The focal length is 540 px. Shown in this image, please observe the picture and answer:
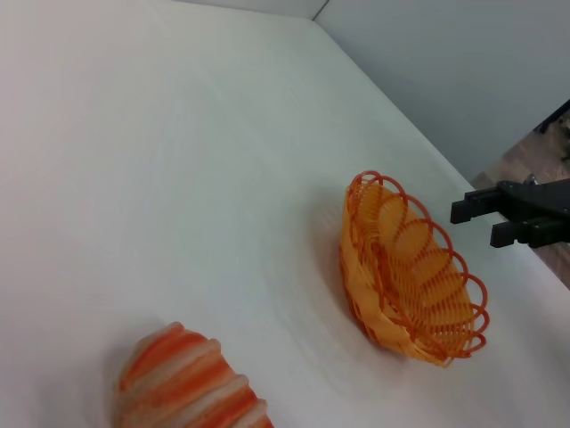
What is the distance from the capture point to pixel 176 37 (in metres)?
0.505

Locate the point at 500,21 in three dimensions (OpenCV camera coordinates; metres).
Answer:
(0.304, -0.267, 0.750)

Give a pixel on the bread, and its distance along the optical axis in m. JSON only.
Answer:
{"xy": [189, 384], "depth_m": 0.224}

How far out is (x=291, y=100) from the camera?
22.97 inches

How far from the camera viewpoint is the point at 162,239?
0.324m

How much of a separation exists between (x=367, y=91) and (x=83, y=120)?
50.7cm

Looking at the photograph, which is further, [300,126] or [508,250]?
[508,250]

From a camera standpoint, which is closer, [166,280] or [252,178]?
[166,280]

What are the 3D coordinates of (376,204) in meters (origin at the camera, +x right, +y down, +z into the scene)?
(0.083, -0.010, 0.463)

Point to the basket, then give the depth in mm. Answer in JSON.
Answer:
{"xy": [411, 272], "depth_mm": 456}

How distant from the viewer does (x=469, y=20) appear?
764 mm

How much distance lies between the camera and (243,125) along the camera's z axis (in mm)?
479

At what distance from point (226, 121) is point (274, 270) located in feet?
0.509

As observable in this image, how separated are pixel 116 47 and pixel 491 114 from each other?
1.888 feet

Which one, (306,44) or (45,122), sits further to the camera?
(306,44)

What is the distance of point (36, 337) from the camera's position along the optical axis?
23.8 cm

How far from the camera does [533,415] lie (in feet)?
1.558

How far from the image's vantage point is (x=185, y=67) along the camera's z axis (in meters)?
0.480

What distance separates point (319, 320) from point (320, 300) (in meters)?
0.019
